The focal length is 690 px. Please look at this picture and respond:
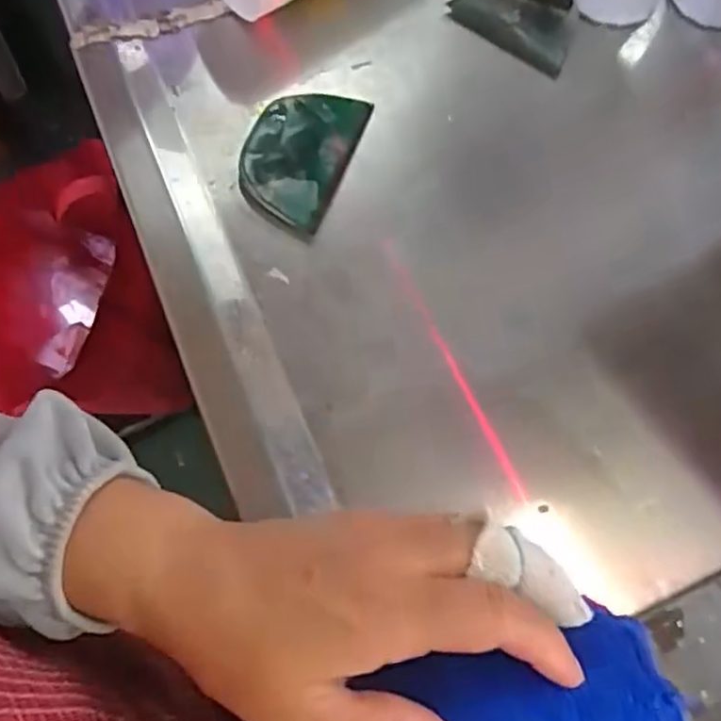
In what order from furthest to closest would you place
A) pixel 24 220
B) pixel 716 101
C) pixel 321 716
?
pixel 24 220 > pixel 716 101 > pixel 321 716

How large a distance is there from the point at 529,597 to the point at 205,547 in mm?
119

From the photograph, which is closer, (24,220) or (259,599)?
(259,599)

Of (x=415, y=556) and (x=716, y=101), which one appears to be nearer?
(x=415, y=556)

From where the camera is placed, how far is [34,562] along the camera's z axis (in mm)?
257

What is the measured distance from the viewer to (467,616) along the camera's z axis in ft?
0.779

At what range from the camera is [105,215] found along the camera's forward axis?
2.329 ft

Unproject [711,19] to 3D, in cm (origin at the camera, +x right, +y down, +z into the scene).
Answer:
(22.7, -22.2, 44.8)

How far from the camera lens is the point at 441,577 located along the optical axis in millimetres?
247

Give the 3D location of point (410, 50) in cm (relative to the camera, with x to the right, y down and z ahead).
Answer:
(3.1, -19.9, 43.3)

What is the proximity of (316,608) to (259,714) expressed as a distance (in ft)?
0.125

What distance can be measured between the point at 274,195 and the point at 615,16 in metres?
0.260

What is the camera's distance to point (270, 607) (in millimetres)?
239

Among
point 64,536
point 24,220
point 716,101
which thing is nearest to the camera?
point 64,536

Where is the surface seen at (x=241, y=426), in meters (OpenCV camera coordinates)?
(-0.057, 0.031, 0.326)

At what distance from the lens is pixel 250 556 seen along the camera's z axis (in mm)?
253

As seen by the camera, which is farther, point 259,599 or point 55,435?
point 55,435

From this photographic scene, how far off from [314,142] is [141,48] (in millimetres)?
141

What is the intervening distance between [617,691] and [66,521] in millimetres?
209

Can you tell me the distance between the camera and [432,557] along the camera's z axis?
0.252 metres

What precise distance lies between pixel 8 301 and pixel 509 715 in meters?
0.746

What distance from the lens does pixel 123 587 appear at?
0.253 metres

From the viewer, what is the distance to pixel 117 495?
27.8 cm
